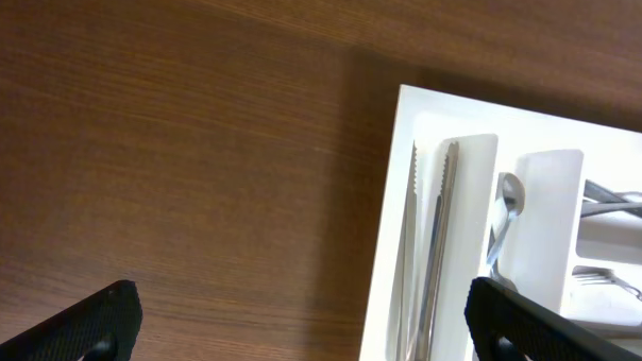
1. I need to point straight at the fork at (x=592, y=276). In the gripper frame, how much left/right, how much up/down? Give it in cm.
It's 28.9 cm right and 17.0 cm down.
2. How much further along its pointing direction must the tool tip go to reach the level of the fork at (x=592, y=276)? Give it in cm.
Around 19.5 cm to go.
